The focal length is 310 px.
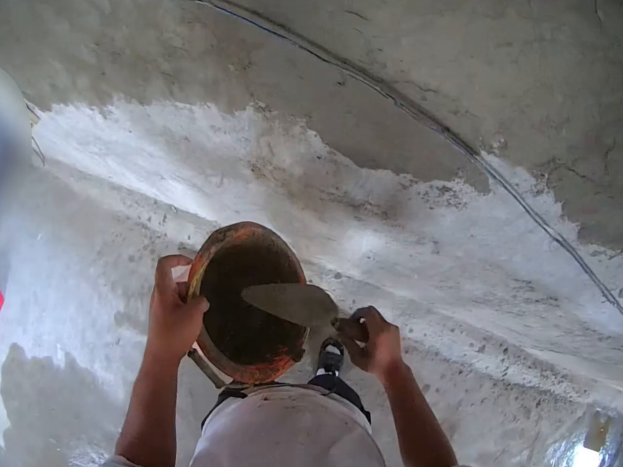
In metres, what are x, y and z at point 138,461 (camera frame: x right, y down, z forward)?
(-0.236, 0.330, 0.292)

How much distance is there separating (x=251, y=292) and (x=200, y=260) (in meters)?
0.10

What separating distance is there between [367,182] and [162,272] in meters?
0.37

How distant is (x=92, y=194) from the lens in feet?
4.95

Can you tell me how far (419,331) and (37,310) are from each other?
2182 millimetres

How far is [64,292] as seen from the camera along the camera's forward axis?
52.13 inches

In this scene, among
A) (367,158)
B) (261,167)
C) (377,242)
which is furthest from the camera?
(377,242)

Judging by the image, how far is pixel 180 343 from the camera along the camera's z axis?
35.5 centimetres

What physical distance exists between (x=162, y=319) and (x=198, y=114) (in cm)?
39.0

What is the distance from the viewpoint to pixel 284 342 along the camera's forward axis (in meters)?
0.56

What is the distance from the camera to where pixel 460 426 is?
1240 mm

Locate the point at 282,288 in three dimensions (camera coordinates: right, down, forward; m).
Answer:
(-0.047, 0.092, 0.501)

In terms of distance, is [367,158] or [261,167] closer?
[367,158]

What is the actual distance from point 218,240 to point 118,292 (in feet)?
4.32

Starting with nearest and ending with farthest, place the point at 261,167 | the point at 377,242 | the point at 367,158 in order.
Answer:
the point at 367,158 < the point at 261,167 < the point at 377,242

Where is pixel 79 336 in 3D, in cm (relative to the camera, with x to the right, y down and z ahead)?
(-128.1, 57.4, 127.3)

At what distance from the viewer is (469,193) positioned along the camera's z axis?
42.6 centimetres

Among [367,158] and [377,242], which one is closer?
[367,158]

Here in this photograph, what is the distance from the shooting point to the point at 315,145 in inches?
19.43

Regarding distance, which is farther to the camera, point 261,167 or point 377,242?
point 377,242

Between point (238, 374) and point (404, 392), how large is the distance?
0.938 feet

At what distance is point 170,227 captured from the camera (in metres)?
1.50

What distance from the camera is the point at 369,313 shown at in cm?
52.2
